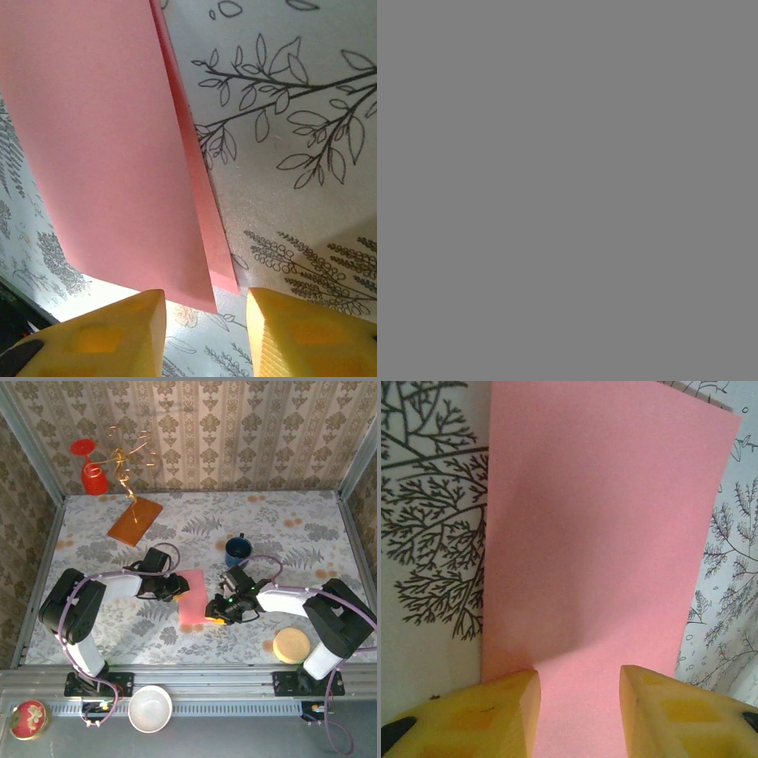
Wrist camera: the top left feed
In image space, the end effector points at the paper located at (96,143) after moving up.
In the gripper's forward direction, the gap from the tips to the paper located at (96,143) measures 35 millimetres.
To be in line with the paper located at (96,143), the fingertips should slide 38 millimetres left.
